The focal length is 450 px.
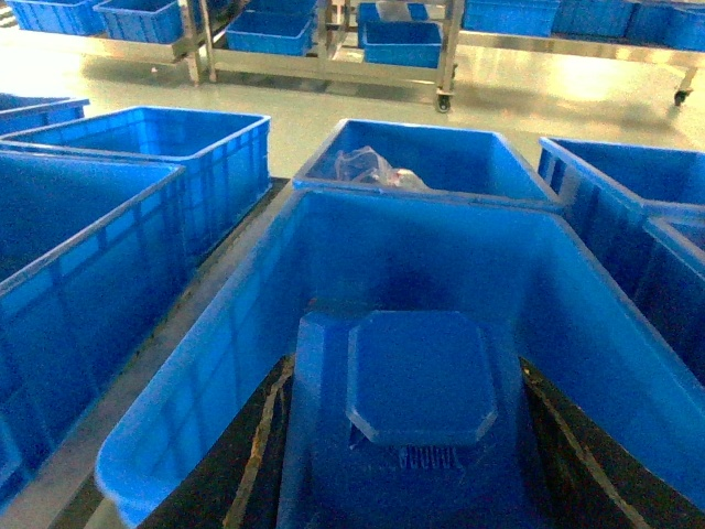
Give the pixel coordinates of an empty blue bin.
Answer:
(441, 248)

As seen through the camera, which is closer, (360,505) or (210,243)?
(360,505)

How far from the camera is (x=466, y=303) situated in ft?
1.949

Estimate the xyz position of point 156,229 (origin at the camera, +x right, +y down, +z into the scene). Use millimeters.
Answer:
(-248, -55, 535)

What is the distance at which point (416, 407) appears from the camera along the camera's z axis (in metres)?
0.074

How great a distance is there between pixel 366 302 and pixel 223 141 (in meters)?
0.378

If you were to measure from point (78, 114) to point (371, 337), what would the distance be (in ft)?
3.859

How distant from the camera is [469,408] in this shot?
0.076m

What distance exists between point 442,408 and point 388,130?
3.142 ft

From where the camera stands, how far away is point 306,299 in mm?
594

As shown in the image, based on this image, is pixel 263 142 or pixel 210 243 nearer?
pixel 210 243

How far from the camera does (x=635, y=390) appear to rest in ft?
1.036

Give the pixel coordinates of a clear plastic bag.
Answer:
(369, 168)

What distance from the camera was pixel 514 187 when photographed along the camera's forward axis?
0.736 metres

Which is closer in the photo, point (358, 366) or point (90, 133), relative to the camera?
point (358, 366)

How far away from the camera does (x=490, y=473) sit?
75mm

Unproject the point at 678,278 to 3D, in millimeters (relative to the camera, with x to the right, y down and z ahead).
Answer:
(338, 3, 474)

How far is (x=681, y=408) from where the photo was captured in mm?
267

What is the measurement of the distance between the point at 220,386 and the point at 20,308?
169 mm
